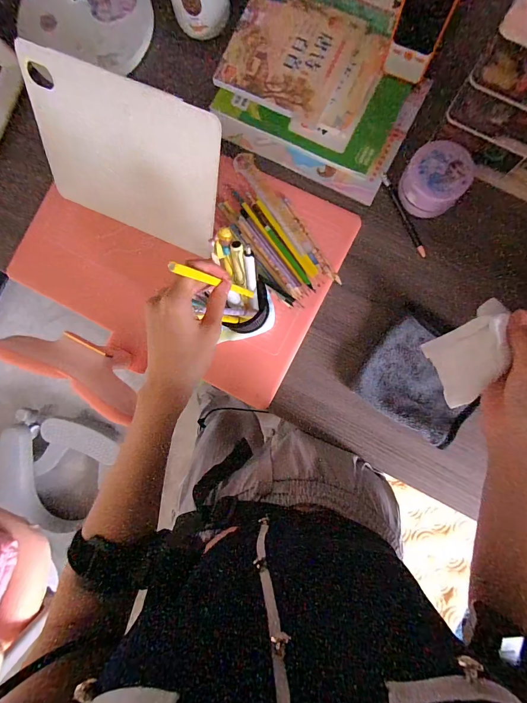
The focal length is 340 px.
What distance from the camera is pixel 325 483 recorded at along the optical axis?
37.9 centimetres

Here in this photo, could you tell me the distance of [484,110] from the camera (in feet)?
1.317

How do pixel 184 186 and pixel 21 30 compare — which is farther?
pixel 21 30

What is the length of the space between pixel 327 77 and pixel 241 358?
41.9 cm

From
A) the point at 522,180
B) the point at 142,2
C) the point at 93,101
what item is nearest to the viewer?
the point at 93,101

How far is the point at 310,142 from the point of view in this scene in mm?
509

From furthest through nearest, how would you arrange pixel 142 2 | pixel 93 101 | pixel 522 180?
pixel 142 2
pixel 522 180
pixel 93 101

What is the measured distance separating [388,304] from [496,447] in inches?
9.68

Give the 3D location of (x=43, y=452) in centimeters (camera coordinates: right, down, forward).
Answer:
(-78.5, 36.1, 119.8)

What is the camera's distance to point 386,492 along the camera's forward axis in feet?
1.339

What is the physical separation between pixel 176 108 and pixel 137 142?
8.3 cm

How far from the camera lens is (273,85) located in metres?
0.484

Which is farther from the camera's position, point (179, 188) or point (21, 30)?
point (21, 30)

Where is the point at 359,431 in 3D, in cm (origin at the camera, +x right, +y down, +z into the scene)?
(14.0, 11.6, 48.6)

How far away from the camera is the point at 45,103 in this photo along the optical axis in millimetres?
433

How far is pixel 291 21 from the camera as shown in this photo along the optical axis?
18.89 inches

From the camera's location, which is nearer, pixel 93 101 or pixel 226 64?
pixel 93 101

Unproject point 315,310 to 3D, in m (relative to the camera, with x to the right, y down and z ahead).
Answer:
(0.077, -0.061, 0.495)

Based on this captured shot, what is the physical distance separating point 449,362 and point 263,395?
26.1cm

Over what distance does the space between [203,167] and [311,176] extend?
0.186 m

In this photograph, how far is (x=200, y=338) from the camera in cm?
28.1

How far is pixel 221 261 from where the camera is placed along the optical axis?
0.382m

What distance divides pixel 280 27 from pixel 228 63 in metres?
0.089
